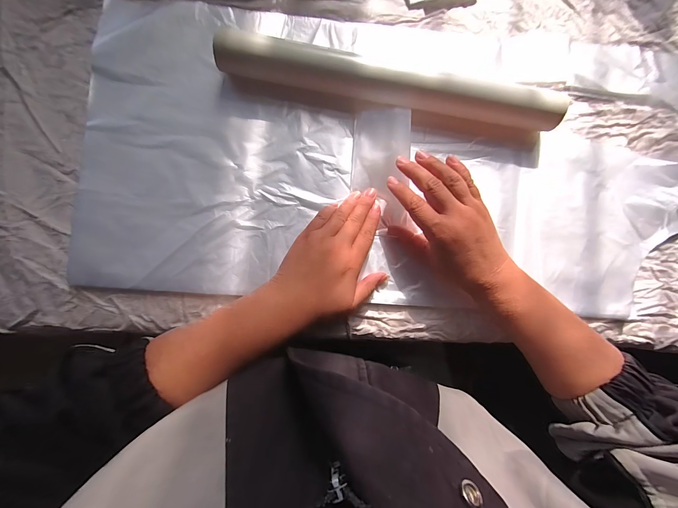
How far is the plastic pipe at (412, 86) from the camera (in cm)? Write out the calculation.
Endpoints: (213, 49), (563, 118)
Physical span ≈ 37.6 cm
Span in the image = √((563 - 213)² + (118 - 49)²) = 357 px
Focal length ≈ 290 px
Distance = focal length · physical span / span in the image = 290 · 37.6 / 357 = 30.5 cm
